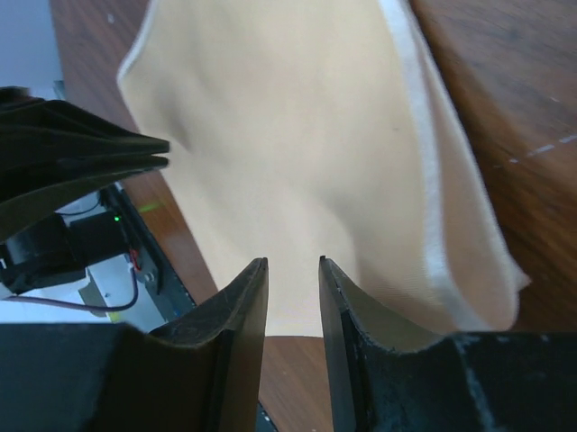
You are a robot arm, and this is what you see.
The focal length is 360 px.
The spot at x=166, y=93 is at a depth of 27.8 cm.
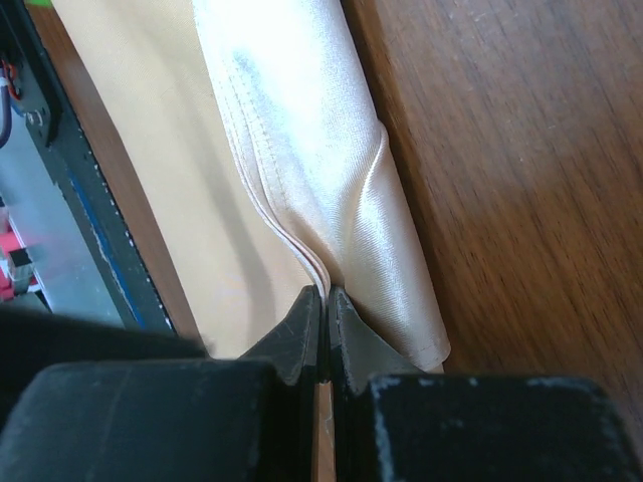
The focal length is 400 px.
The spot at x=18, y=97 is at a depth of 35.2 cm.
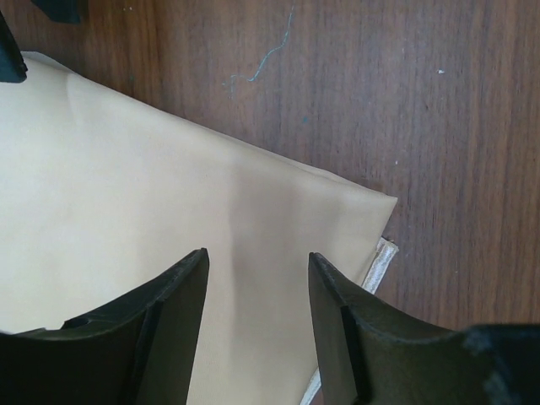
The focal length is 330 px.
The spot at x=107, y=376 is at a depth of 5.8 cm.
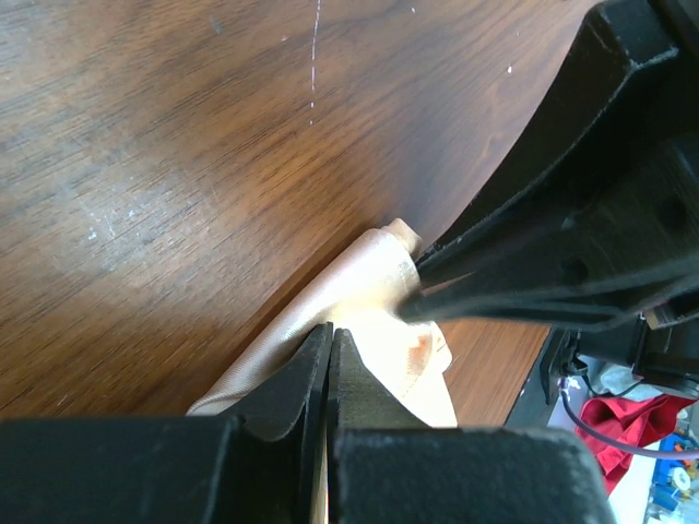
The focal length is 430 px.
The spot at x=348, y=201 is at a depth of 15.7 cm.
